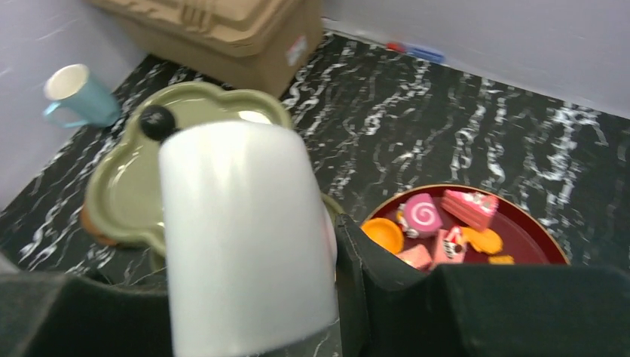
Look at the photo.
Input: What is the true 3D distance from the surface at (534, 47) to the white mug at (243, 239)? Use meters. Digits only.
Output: 0.630
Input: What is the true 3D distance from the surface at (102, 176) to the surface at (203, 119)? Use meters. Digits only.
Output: 0.111
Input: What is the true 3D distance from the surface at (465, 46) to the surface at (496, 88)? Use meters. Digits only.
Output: 0.095
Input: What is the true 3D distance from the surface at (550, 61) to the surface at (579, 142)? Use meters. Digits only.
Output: 0.140
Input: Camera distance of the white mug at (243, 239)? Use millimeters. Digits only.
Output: 79
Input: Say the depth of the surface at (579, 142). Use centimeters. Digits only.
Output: 52.3
